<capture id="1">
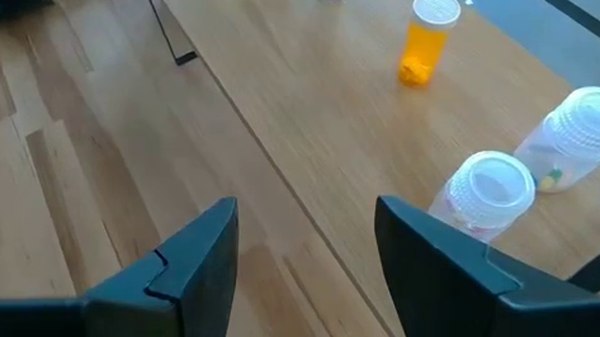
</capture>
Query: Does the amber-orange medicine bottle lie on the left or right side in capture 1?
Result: right
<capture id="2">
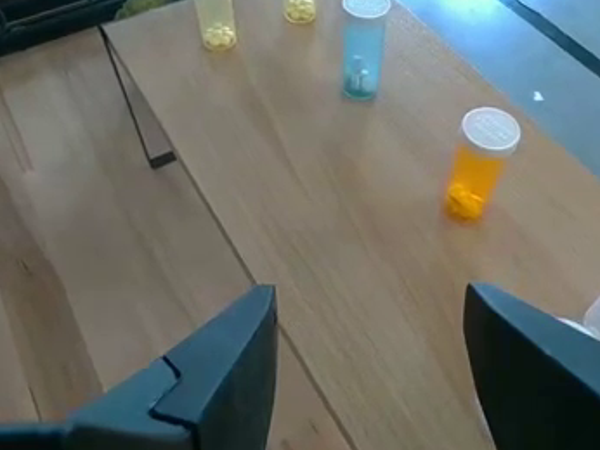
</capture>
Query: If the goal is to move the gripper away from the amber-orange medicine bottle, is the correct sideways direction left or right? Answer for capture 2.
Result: left
